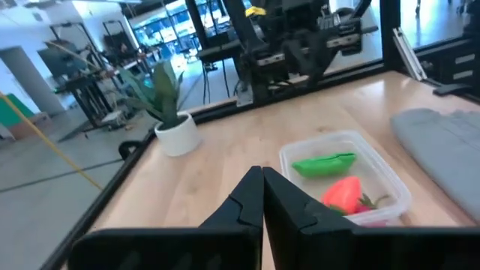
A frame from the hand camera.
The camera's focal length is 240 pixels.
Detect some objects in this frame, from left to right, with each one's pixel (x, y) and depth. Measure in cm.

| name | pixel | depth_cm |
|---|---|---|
| computer monitor | [59, 62] | 350.3 |
| potted plant | [177, 132] | 56.6 |
| green toy pea pod | [338, 163] | 35.8 |
| red toy strawberry | [344, 195] | 29.1 |
| clear plastic container | [378, 179] | 31.1 |
| gray folded cloth | [447, 148] | 32.8 |

